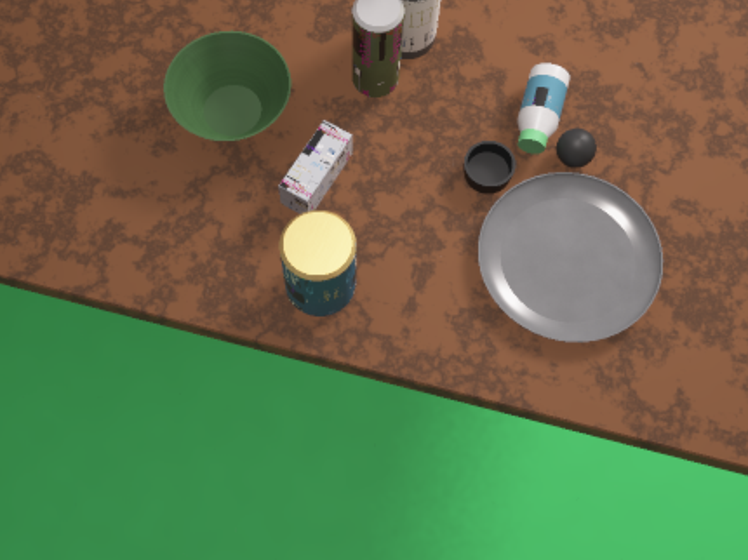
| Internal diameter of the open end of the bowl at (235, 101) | 13cm |
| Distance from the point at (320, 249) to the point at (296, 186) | 12cm |
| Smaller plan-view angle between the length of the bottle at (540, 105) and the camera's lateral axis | 74 deg |
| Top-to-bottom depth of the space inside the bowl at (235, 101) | 5cm |
